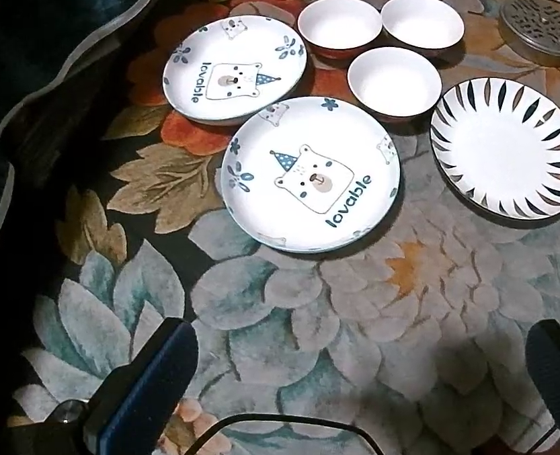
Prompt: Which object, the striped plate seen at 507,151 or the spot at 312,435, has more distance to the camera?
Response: The striped plate seen at 507,151

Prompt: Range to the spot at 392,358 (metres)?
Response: 0.38 m

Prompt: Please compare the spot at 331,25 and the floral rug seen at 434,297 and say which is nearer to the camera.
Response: The floral rug seen at 434,297

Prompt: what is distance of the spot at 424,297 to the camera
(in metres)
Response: 0.39 m

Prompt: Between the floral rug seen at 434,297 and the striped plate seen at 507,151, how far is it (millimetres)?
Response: 208 mm

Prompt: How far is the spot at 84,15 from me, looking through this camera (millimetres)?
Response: 384 mm

